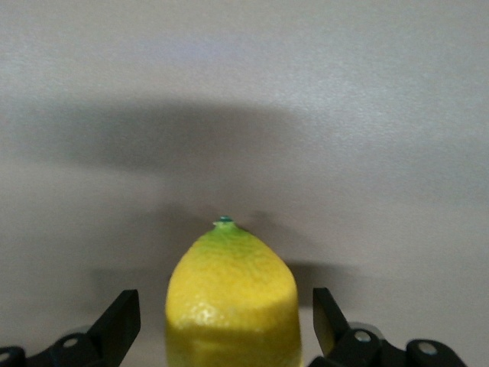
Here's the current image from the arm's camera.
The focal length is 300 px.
Query: How far are the pincers' tips from the yellow lemon at (231, 299)?
Result: 5.4 centimetres
